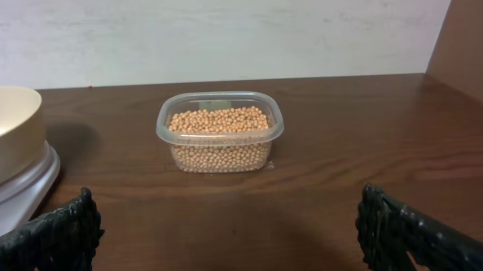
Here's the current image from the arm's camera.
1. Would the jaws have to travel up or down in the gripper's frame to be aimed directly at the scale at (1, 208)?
down
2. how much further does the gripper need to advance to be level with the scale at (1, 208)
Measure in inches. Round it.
6 inches
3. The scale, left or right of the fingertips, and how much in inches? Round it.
9 inches left
